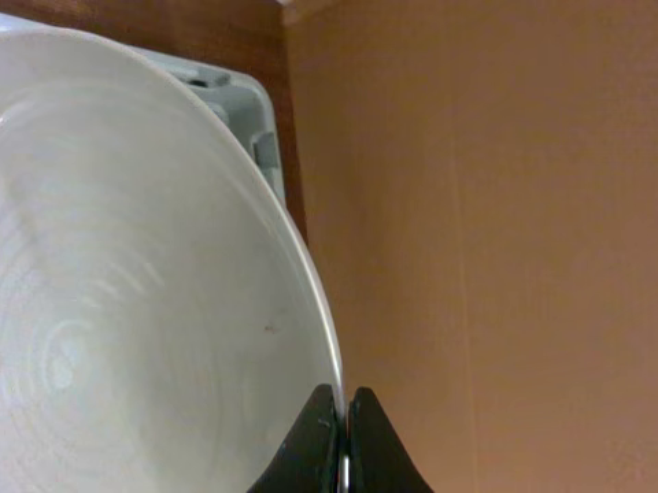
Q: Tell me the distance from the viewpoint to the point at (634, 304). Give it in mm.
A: 338 mm
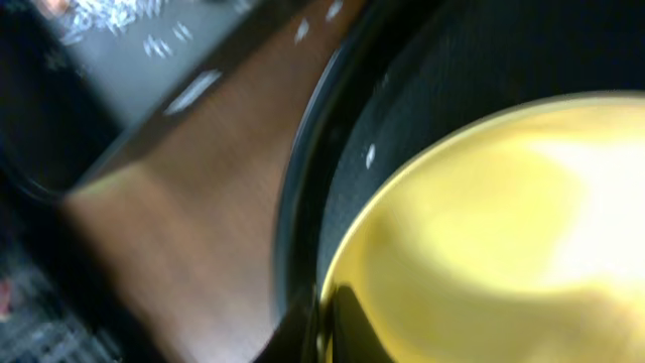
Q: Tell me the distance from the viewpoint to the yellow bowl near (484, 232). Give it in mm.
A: 117 mm
